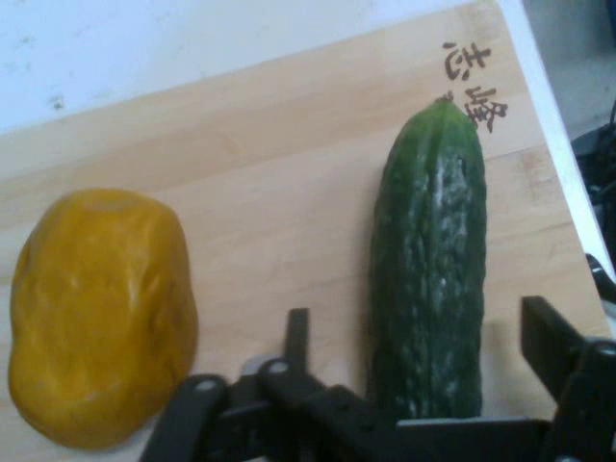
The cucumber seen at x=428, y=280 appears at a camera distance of 0.187m.
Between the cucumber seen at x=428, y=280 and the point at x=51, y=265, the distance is 0.125m.
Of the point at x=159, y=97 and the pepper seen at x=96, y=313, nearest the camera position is the pepper seen at x=96, y=313.
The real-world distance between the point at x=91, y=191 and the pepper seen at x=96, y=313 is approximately 0.050m.
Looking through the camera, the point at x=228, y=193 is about 0.254m away.
